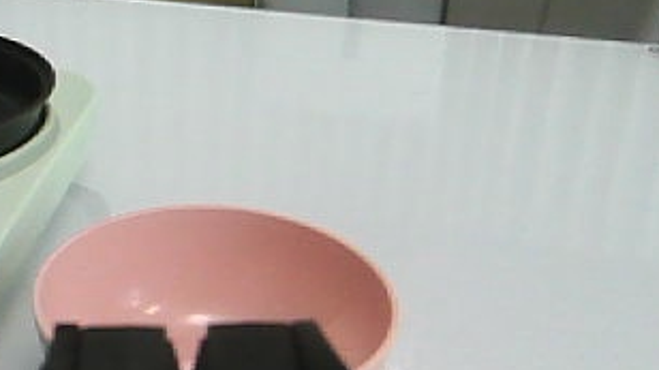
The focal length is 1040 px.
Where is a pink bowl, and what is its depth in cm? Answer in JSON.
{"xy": [185, 270], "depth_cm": 43.6}
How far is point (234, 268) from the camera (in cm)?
43.7
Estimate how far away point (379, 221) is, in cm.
55.8
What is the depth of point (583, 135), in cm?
67.1
